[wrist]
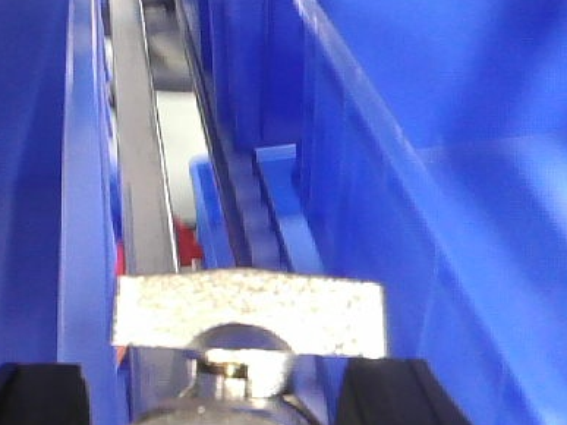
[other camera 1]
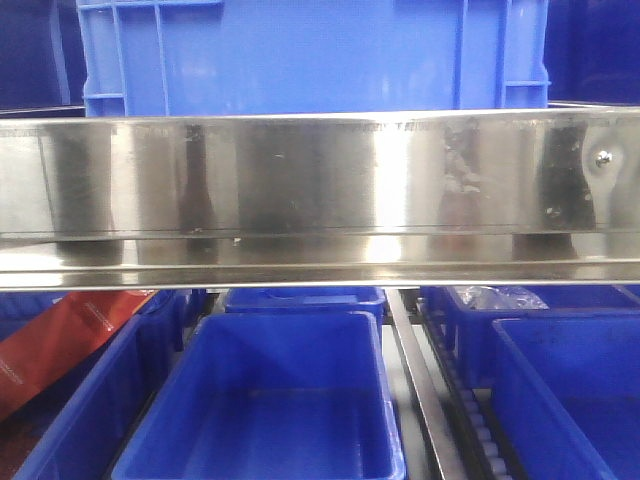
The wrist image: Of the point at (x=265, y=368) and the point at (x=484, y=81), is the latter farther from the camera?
Yes.
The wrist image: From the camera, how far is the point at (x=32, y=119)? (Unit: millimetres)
523mm.
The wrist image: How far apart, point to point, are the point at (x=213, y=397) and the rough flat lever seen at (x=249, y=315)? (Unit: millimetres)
17mm.
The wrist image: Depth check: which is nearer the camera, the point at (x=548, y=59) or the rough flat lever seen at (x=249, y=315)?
The rough flat lever seen at (x=249, y=315).
